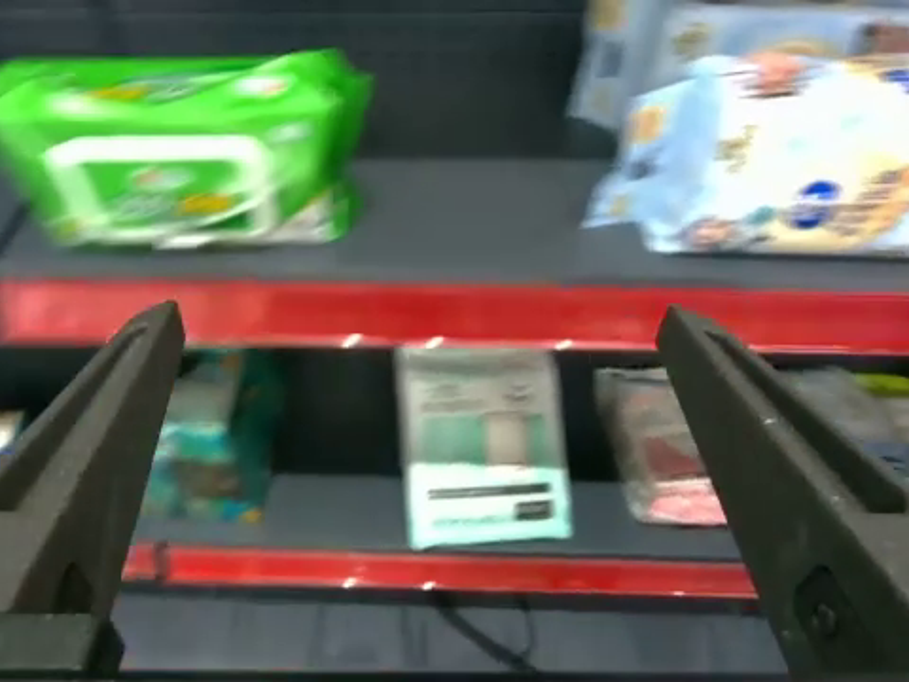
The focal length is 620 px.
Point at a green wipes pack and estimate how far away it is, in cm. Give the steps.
Location: (161, 152)
Edges: (161, 59), (167, 247)
Span in the image = sqrt((167 - 161)^2 + (247 - 59)^2) = 188 px
Physical span: about 10.9 cm
Distance = focal length * physical span / span in the image = 620 * 10.9 / 188 = 35.9 cm
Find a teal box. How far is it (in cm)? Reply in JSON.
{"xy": [209, 484], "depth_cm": 62.8}
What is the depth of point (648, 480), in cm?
70.0
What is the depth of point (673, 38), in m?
0.417
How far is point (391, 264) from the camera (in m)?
0.389
